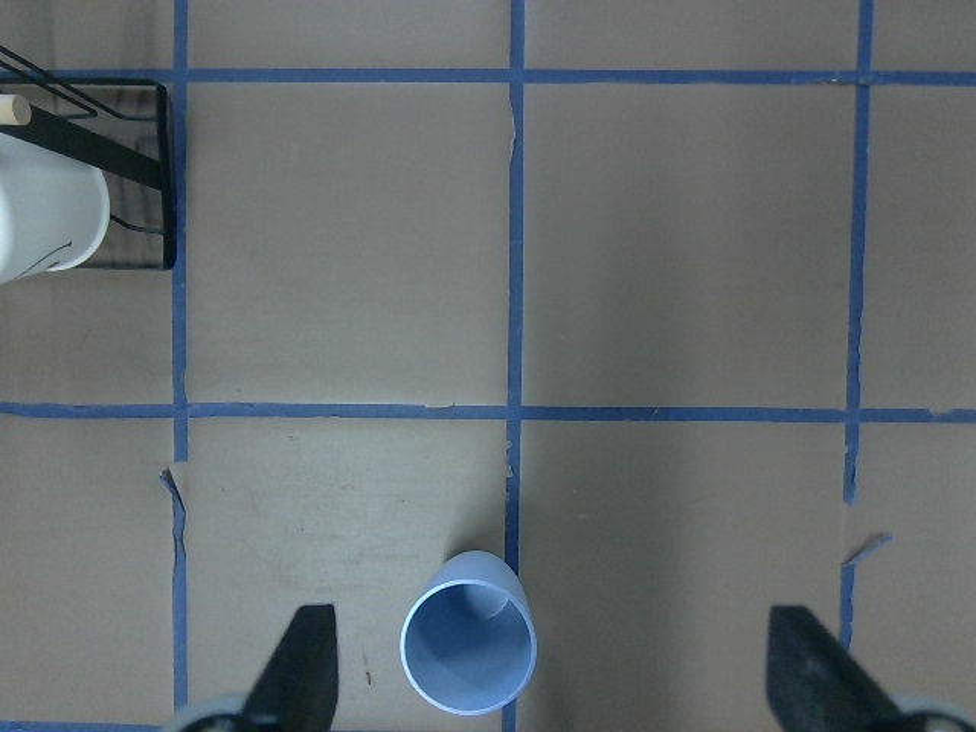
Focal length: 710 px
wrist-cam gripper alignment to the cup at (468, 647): Left by 30 millimetres and down by 164 millimetres
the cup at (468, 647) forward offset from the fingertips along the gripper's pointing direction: 298 millimetres
